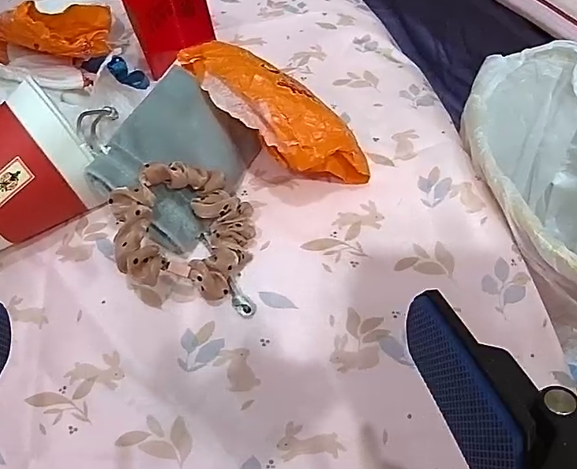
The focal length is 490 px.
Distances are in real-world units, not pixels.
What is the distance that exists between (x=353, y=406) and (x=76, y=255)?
6.72 inches

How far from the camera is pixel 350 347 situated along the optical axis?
238mm

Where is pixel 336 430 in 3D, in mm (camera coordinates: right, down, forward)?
(24, 91, 213)

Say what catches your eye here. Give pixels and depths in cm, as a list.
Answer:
- brown scrunchie (181,235): 25.6 cm
- crumpled orange bag (281,122): 26.4 cm
- worktop (129,425): 20.9 cm

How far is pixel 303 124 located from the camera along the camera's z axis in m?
0.27

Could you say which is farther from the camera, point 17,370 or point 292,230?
point 292,230

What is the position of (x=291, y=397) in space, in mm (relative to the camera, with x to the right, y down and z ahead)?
(3, 77, 223)

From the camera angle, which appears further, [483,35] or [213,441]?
[483,35]

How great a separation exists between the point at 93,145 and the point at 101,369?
0.12 metres

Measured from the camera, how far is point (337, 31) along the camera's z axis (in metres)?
0.39

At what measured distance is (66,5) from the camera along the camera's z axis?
0.839 feet

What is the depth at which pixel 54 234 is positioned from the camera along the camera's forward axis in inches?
10.57

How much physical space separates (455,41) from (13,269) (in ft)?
2.31

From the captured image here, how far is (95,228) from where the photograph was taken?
0.27 m

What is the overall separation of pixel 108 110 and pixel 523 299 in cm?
26.4

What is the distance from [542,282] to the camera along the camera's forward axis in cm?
26.6

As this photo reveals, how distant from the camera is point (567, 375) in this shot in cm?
22.5

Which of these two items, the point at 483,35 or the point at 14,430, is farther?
the point at 483,35
